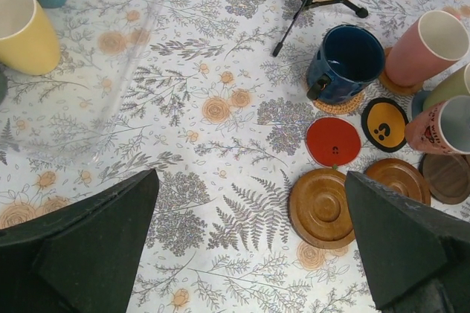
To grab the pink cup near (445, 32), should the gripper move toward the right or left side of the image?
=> right
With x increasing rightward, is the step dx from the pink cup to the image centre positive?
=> no
